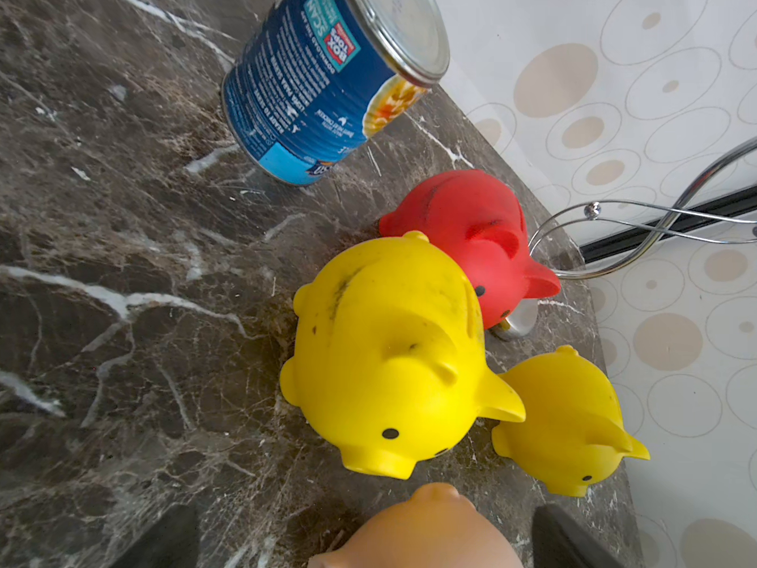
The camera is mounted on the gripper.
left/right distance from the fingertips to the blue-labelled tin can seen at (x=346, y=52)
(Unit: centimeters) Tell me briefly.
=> My estimate is 0.7cm to the left.
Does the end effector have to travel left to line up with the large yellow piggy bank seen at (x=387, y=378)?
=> nope
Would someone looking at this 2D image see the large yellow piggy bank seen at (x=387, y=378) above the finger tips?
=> Yep.
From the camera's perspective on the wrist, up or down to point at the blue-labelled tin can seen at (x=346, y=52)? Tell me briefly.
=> Shift up, then it points at the blue-labelled tin can seen at (x=346, y=52).
